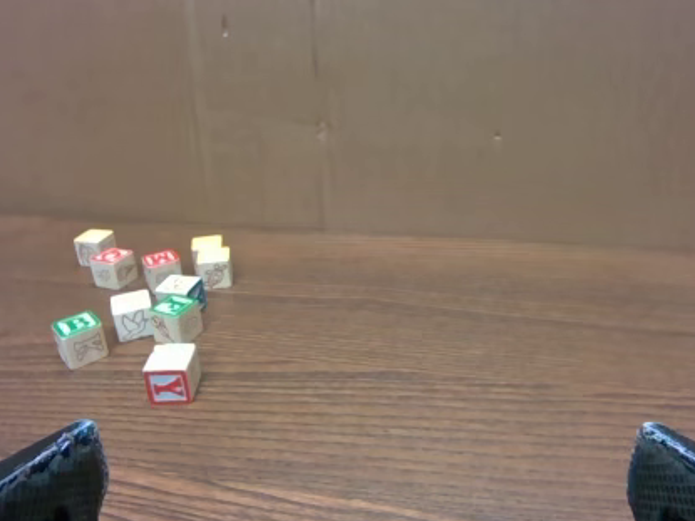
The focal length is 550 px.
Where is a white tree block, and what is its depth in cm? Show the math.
Pixel: (113, 265)
Opposite edges: (91, 268), (136, 268)
Size in pixels = 136 - 91 = 45 px
Physical size ≈ 4.3 cm
Depth = focal length × physical size / size in pixels = 550 × 4.3 / 45 = 52.6 cm
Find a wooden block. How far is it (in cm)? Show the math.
Pixel: (131, 304)
Opposite edges: (128, 293), (139, 338)
Size in pixels = √((139 - 128)² + (338 - 293)²) = 46 px
Physical size ≈ 3.8 cm
Depth = focal length × physical size / size in pixels = 550 × 3.8 / 46 = 45.4 cm
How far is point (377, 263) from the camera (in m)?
0.573
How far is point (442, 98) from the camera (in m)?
0.559
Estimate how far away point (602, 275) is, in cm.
53.5
